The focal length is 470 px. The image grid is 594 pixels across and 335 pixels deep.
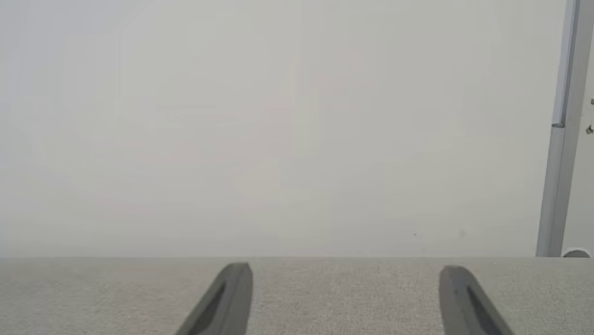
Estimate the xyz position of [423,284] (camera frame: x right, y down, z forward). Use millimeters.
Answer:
(114, 102, 408)

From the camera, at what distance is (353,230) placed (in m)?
0.649

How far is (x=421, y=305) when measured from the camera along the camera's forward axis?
0.372 m

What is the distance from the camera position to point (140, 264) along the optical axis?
524 millimetres

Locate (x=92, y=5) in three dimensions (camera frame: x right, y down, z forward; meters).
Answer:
(-0.245, -0.195, 0.639)

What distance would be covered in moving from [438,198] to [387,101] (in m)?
0.143

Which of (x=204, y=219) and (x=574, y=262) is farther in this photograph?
(x=204, y=219)

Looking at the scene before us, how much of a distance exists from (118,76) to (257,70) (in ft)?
0.595

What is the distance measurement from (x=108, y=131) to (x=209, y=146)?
0.139 m

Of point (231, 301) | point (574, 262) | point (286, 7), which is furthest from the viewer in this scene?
point (286, 7)

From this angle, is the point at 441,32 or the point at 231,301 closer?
the point at 231,301

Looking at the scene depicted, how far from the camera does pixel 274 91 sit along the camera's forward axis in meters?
0.626

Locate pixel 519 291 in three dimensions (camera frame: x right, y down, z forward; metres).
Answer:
(0.191, 0.104, 0.383)

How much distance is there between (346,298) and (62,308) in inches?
9.99

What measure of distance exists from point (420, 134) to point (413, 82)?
64 millimetres

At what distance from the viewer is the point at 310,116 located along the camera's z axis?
0.625 m

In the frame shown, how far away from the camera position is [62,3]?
25.38 inches

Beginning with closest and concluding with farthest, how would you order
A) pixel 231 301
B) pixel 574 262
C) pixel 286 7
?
pixel 231 301 → pixel 574 262 → pixel 286 7

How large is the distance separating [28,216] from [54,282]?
0.914 feet

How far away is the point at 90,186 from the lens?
0.701 metres

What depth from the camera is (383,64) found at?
0.594m

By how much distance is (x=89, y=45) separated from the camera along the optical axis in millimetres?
652
